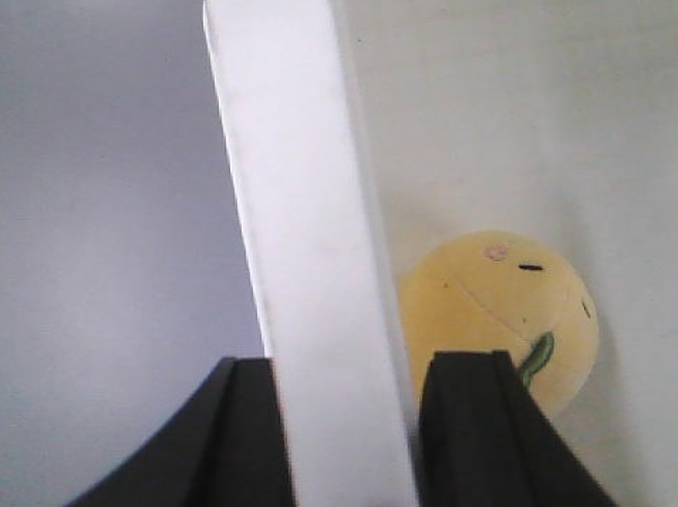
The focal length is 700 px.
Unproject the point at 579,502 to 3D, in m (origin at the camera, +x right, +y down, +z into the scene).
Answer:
(0.026, 0.027, 0.077)

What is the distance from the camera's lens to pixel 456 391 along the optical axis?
3.71 inches

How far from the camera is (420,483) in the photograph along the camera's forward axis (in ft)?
0.28

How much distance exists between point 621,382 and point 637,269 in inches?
2.07

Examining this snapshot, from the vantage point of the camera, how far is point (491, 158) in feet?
1.04

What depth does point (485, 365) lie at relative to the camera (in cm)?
10.0

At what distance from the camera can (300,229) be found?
0.09 metres

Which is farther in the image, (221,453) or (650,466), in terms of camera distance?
(650,466)

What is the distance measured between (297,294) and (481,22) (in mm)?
274

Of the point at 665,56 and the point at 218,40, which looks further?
the point at 665,56

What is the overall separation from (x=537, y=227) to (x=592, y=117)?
0.06 m

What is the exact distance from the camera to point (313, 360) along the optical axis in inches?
3.27

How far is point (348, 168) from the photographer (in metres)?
0.09

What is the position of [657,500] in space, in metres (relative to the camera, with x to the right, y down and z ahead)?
(0.140, 0.109, 0.311)

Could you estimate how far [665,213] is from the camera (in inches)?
12.96

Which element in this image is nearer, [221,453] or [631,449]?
[221,453]

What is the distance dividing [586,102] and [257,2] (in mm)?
276

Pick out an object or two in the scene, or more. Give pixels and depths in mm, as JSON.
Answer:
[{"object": "yellow ball", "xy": [503, 313], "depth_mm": 233}]
